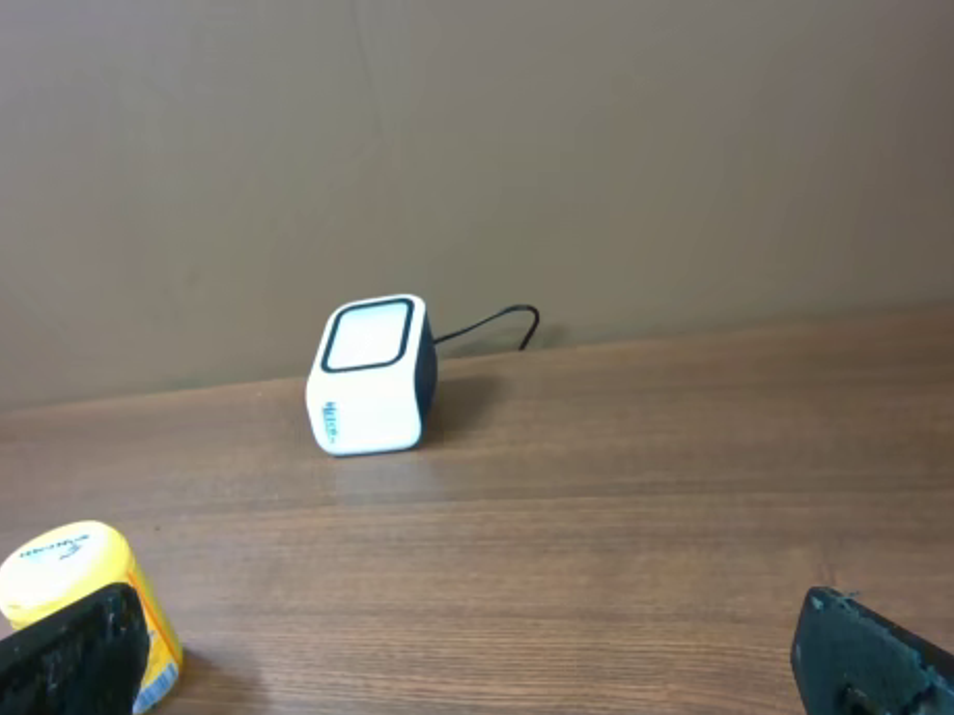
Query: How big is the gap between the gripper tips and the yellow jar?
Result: Estimated at 30.5 centimetres.
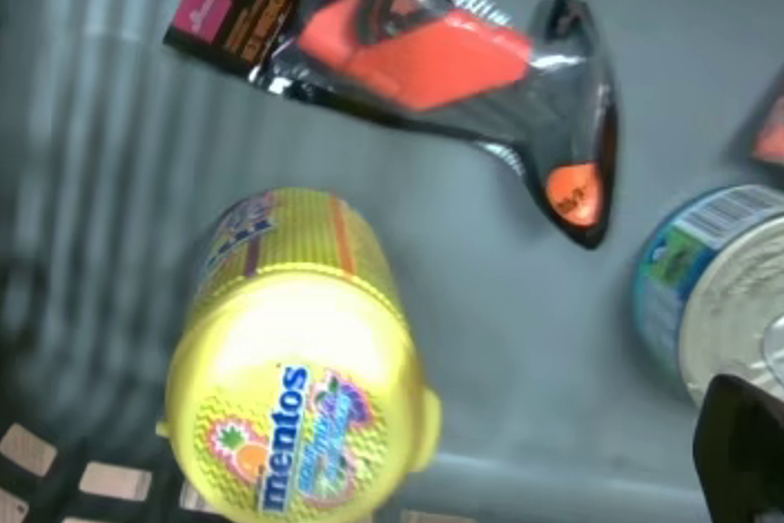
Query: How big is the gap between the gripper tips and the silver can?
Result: Estimated at 17.6 centimetres.
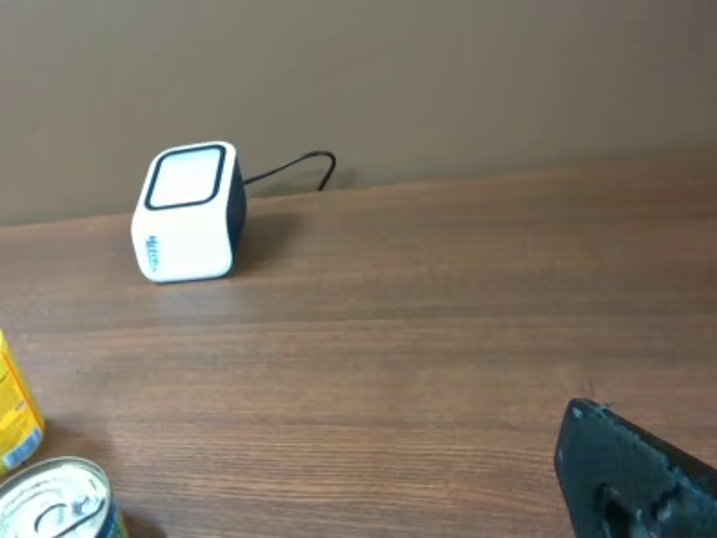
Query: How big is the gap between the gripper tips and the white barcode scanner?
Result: Estimated at 43.9 centimetres.
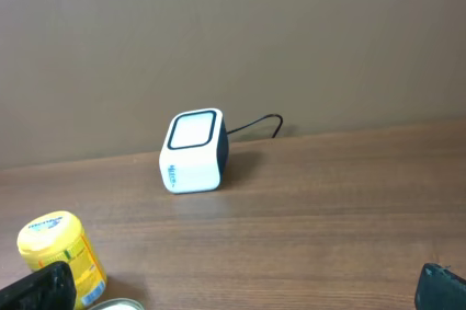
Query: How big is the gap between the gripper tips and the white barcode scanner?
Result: Estimated at 43.9 centimetres.
